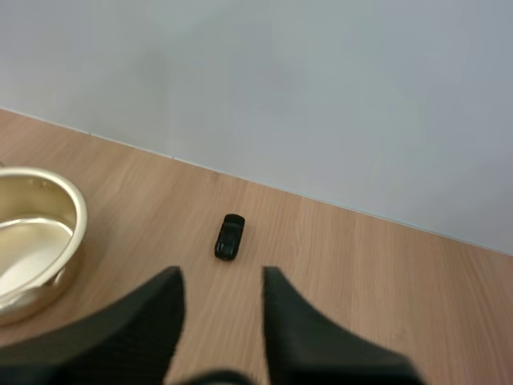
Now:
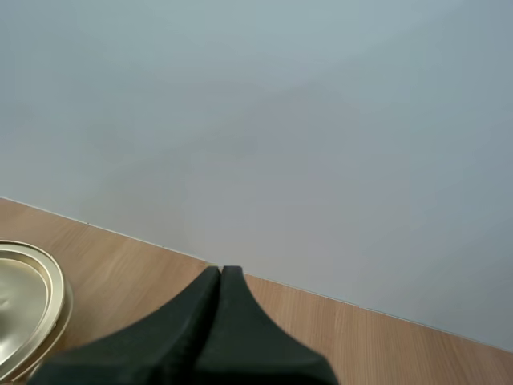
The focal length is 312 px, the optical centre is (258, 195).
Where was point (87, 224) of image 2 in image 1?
[89, 135]
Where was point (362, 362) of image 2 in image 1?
[382, 269]
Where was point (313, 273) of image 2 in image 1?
[335, 184]
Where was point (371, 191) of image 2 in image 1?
[413, 89]
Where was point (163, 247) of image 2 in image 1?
[173, 158]
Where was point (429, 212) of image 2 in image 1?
[475, 115]
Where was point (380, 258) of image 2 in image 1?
[409, 167]
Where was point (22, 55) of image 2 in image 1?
out of view
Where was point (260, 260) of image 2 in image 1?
[279, 170]
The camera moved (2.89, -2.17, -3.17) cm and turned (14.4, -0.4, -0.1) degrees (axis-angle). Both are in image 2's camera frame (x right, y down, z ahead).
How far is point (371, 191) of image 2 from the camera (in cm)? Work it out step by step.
In image 1: (413, 89)
Lens distortion: small
Without the rotation = (413, 89) rotated by (-14.4, 0.4, 0.1) degrees = (408, 171)
Parallax in x = 408 − 371 = 37 px
Pixels from centre = 408 − 258 = 150 px
Depth = (focal length × move right − pixels from centre × move ahead) ÷ parallax = (312 × 2.89 − 150 × (-3.17)) ÷ 37 = (901.68 − (-475.5)) ÷ 37 = 1377.18 ÷ 37 = 37.2 cm
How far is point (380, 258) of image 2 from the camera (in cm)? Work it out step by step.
In image 1: (409, 167)
Lens distortion: small
Without the rotation = (409, 167) rotated by (-14.4, 0.4, 0.1) degrees = (413, 246)
Parallax in x = 413 − 380 = 33 px
Pixels from centre = 413 − 258 = 155 px
Depth = (focal length × move right − pixels from centre × move ahead) ÷ parallax = (312 × 2.89 − 155 × (-3.17)) ÷ 33 = (901.68 − (-491.35)) ÷ 33 = 1393.03 ÷ 33 = 42.2 cm
